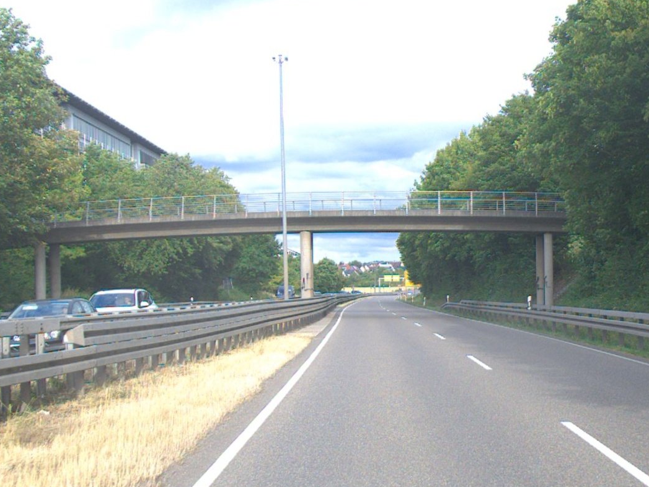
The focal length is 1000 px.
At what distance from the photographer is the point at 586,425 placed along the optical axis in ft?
36.8

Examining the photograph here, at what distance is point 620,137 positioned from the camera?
34145 millimetres

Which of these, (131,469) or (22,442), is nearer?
(131,469)

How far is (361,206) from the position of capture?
6256cm

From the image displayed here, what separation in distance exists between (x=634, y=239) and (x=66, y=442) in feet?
122

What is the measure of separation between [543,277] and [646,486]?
52.8 metres

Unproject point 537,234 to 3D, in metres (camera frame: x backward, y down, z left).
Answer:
(-59.44, -0.54, -12.84)

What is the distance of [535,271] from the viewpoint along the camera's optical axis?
66452mm

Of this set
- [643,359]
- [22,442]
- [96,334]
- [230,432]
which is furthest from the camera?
[643,359]

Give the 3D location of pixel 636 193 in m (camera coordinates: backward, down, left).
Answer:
(-39.17, -1.90, -12.45)

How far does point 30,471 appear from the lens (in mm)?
7966

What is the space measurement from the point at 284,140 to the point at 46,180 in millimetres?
13718

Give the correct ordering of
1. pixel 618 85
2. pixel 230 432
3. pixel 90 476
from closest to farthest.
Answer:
pixel 90 476 < pixel 230 432 < pixel 618 85

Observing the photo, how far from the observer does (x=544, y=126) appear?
132 ft

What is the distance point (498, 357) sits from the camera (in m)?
22.7

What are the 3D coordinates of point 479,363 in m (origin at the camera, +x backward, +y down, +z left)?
(-20.74, 2.39, -3.25)

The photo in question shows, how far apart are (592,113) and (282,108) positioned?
15.1 metres

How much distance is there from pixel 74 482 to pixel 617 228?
40.4m

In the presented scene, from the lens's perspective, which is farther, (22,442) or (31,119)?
(31,119)

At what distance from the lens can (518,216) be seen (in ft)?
181

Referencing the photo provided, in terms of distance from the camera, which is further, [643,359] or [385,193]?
[385,193]

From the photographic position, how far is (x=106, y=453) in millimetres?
9089

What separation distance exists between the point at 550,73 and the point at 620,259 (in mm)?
8739
